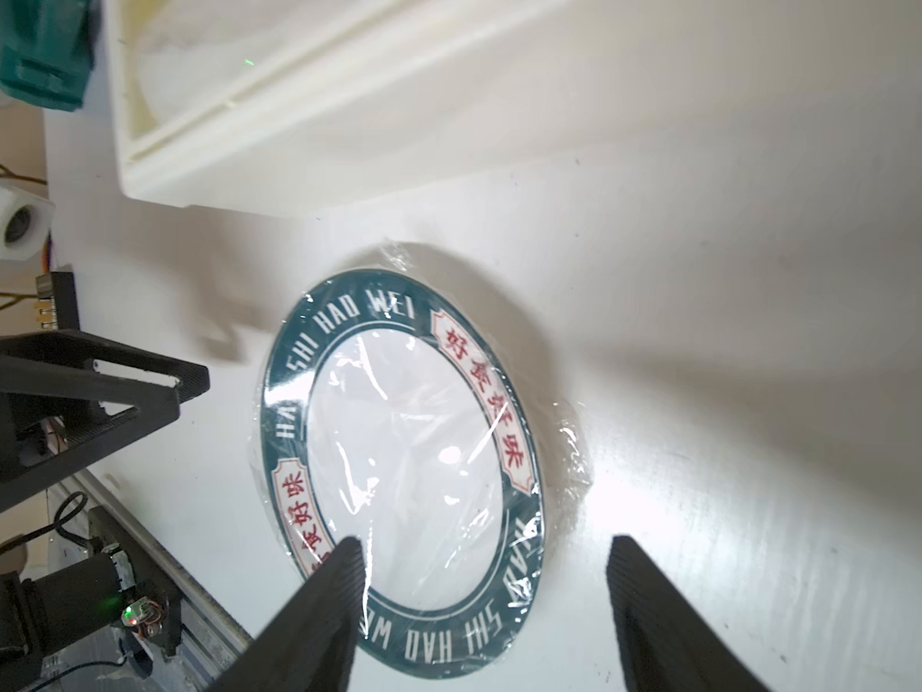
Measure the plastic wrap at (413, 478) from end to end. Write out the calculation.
Physical span ~ 17.5 cm
Endpoints: (274, 344), (535, 596)
Apparent span = sqrt((535 - 274)**2 + (596 - 344)**2) = 363 px
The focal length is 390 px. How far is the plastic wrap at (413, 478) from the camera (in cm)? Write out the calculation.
Distance from the camera = focal length * physical span / apparent span = 390 * 17.5 / 363 = 18.8 cm
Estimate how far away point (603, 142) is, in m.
0.13
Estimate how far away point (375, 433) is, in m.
0.19
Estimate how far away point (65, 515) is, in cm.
51.3
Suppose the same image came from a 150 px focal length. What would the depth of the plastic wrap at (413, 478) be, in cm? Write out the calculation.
Distance from the camera = focal length * physical span / apparent span = 150 * 17.5 / 363 = 7.2 cm
